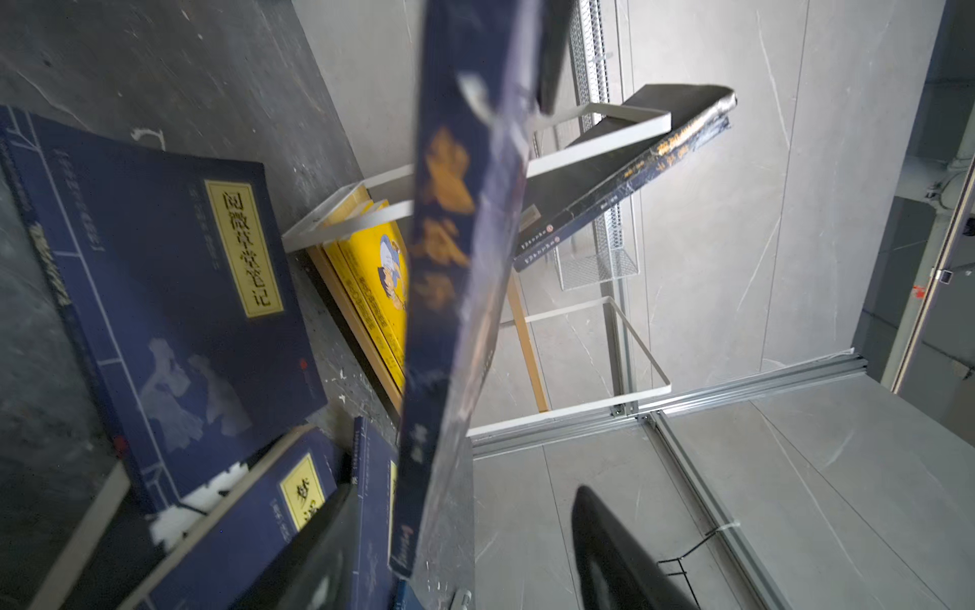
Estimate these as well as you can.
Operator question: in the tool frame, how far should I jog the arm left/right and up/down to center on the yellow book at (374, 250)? left 9.8 centimeters / down 3.4 centimeters
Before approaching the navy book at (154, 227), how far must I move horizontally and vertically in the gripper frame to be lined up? left 17.6 centimeters / up 3.7 centimeters
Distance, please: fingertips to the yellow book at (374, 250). 32.5 centimeters
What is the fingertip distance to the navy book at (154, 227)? 22.4 centimeters
